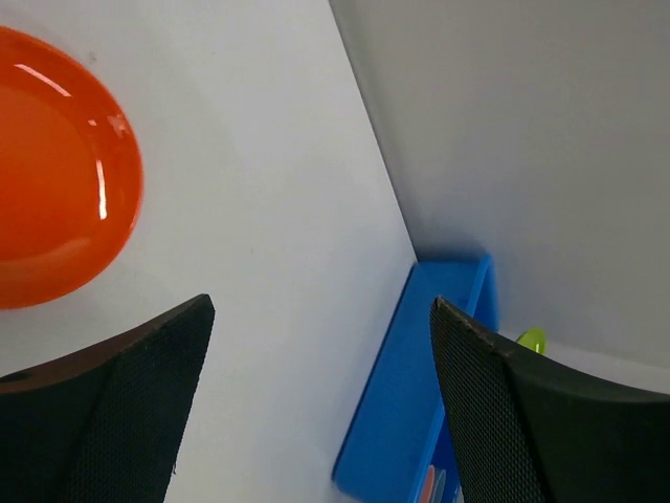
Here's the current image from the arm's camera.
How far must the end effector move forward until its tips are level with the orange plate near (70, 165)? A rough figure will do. 5 inches
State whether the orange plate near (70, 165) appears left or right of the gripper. left
